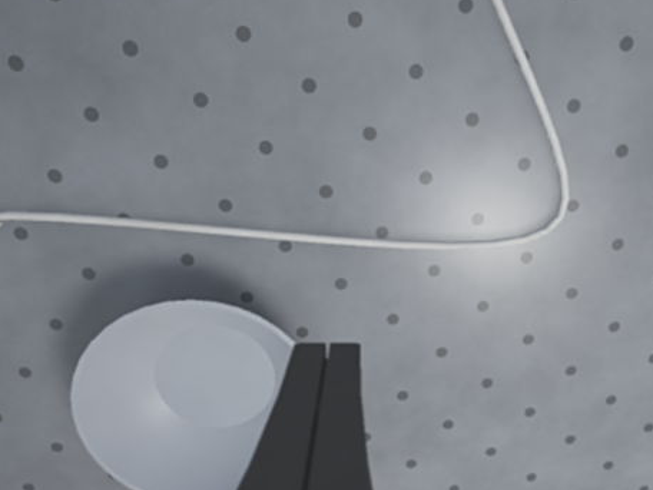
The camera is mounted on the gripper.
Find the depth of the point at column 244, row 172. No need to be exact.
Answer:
28 centimetres.
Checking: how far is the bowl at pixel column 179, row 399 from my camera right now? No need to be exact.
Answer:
32 centimetres.
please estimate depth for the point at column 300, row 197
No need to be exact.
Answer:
28 centimetres.
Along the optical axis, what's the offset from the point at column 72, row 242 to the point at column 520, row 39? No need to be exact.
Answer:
-4 centimetres.
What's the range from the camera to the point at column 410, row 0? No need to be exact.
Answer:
25 centimetres.
